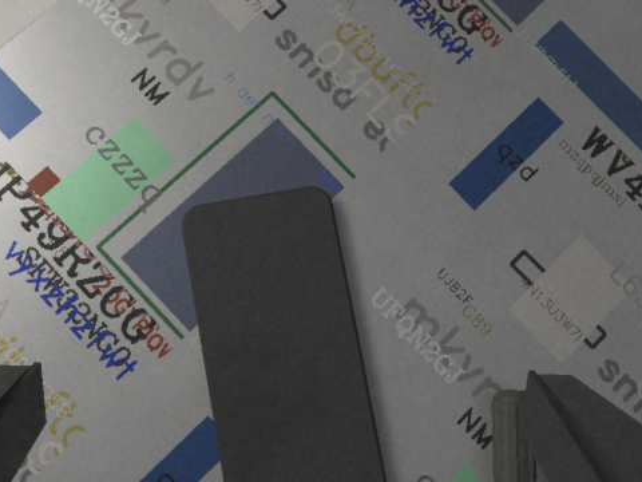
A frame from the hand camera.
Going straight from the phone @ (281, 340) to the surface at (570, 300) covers 15 cm.
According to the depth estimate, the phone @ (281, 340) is 35 cm from the camera.
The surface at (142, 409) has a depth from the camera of 35 cm.
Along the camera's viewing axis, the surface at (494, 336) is 37 cm out.
